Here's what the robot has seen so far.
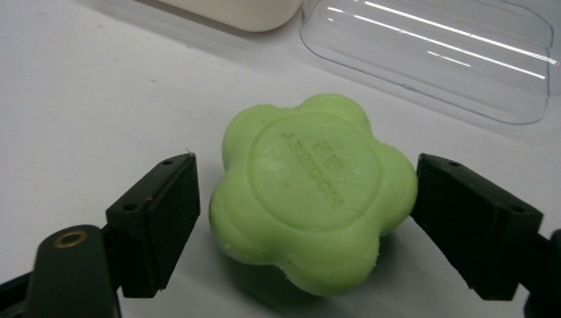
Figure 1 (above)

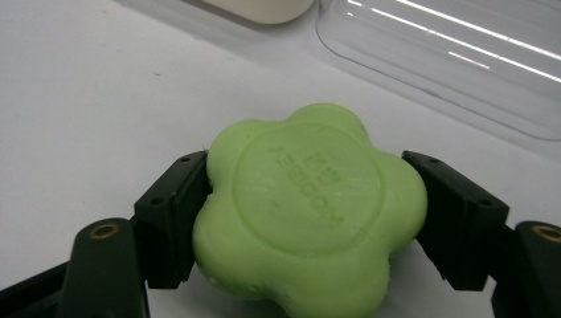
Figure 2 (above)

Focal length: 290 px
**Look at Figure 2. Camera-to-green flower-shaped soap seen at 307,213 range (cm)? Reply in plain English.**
In camera coordinates, the green flower-shaped soap seen at 307,213 has a depth of 6.6 centimetres.

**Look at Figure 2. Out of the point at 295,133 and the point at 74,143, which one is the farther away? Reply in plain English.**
Out of the point at 295,133 and the point at 74,143, the one further from the camera is the point at 74,143.

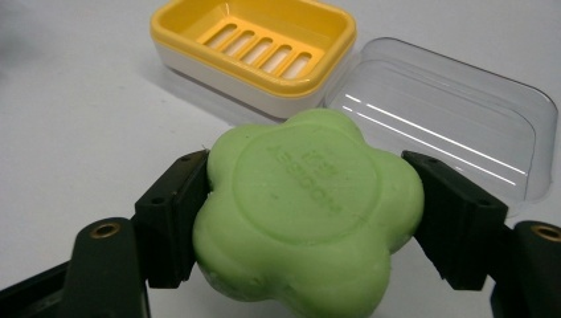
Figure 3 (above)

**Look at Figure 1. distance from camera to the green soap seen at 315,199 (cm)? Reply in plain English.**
From the lens, the green soap seen at 315,199 is about 7.9 centimetres away.

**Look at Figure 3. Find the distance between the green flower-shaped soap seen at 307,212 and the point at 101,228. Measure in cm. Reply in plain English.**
Measured in 3D, the distance from the green flower-shaped soap seen at 307,212 to the point at 101,228 is 4.8 centimetres.

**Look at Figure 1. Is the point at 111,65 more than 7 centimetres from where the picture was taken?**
yes

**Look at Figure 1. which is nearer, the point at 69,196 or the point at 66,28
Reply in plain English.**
Weighing the point at 69,196 against the point at 66,28 for camera distance, the nearer is the point at 69,196.

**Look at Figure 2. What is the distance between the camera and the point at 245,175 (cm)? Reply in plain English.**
The estimated depth of the point at 245,175 from the camera is 7.1 centimetres.

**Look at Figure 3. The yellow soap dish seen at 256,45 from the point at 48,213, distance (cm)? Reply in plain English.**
The real-world distance between the yellow soap dish seen at 256,45 and the point at 48,213 is approximately 17.7 centimetres.

